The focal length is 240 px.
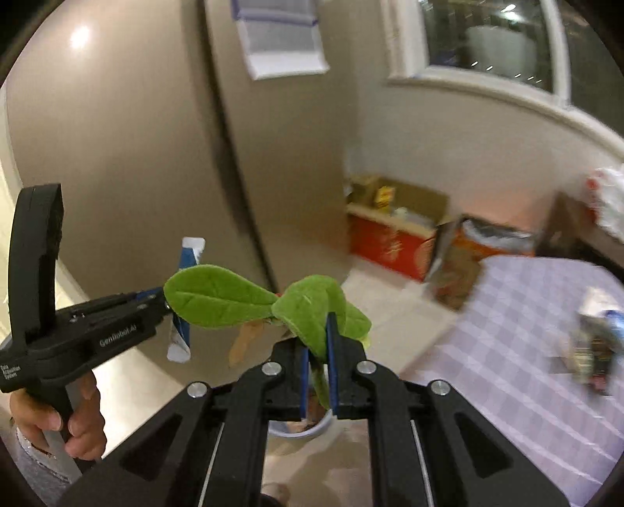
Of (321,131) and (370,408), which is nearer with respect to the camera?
(370,408)

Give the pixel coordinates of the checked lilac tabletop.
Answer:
(526, 312)

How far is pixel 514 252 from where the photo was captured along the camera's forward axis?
2.250 ft

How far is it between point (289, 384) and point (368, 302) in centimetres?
109.6

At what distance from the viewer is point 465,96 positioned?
66.4 centimetres

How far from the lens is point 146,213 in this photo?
401 millimetres

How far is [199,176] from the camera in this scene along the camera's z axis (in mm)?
465

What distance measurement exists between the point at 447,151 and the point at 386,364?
963 mm

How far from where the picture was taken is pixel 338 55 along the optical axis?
897mm

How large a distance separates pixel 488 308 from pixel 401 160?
3.491 ft

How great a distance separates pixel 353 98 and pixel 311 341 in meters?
1.288

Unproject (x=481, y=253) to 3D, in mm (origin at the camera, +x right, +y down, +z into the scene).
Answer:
(657, -28, 768)

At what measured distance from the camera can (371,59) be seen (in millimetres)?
815

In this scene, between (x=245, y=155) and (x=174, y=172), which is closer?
(x=174, y=172)

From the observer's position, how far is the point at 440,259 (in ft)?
4.040

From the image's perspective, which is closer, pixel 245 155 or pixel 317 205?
pixel 245 155

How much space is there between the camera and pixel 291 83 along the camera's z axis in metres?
0.532

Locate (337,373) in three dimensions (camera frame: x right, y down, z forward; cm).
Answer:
(0.9, 3.9, 7.5)
